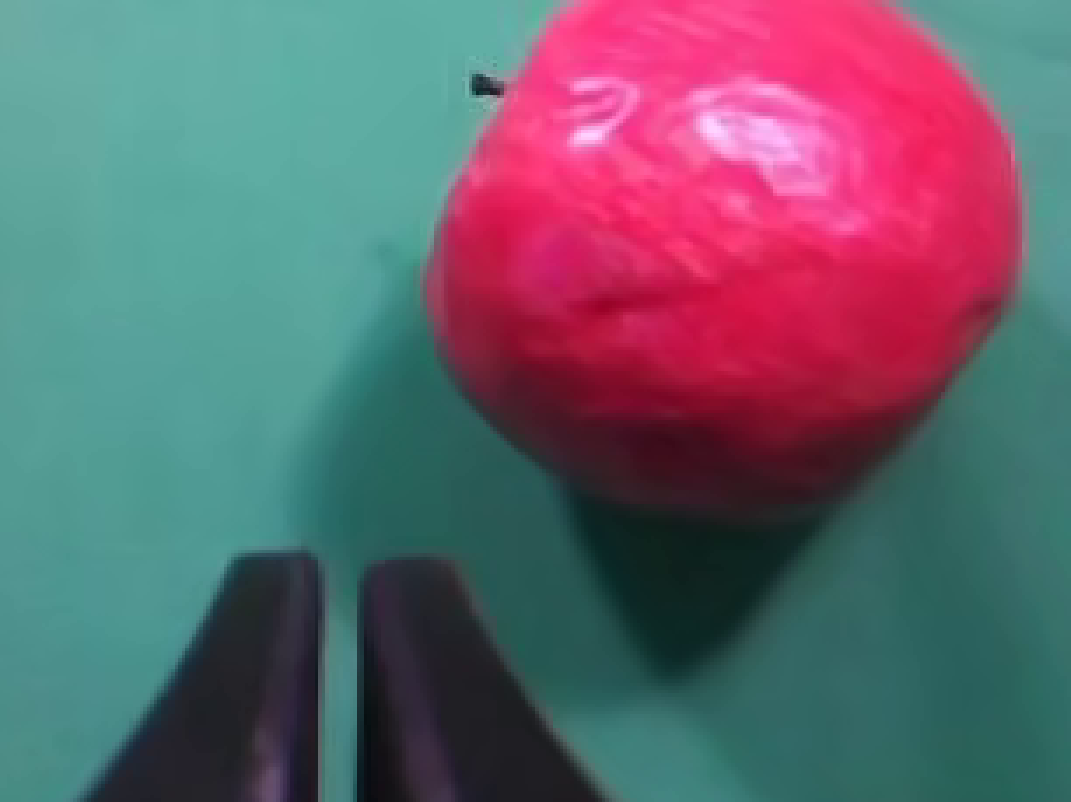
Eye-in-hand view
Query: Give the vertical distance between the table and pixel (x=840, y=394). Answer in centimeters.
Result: roughly 6.7 cm
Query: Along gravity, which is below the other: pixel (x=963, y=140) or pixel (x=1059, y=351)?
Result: pixel (x=1059, y=351)
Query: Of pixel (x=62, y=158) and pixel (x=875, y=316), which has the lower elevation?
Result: pixel (x=62, y=158)
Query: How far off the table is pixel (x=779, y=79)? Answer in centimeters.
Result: roughly 7.5 cm
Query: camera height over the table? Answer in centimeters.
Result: roughly 27.7 cm
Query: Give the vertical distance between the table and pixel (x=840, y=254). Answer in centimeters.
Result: roughly 7.4 cm
